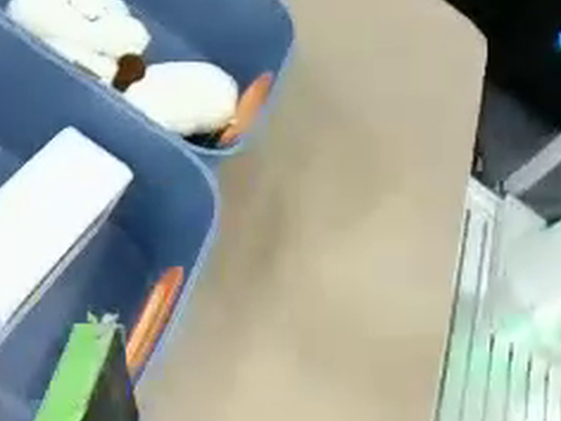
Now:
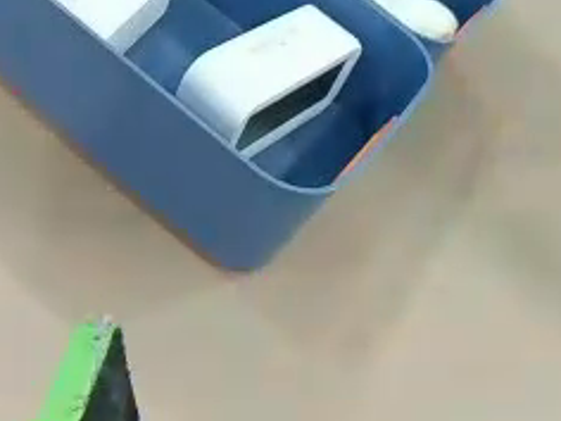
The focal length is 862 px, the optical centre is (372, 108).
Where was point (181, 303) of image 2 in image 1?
out of view
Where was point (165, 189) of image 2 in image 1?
out of view
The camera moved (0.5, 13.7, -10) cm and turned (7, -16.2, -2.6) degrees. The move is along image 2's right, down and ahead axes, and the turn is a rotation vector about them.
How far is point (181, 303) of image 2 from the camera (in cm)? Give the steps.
In image 1: out of view, so can't triangulate
Depth by eye: about 48.1 cm
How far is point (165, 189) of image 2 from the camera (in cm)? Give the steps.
In image 1: out of view, so can't triangulate
Depth by eye: about 48.7 cm
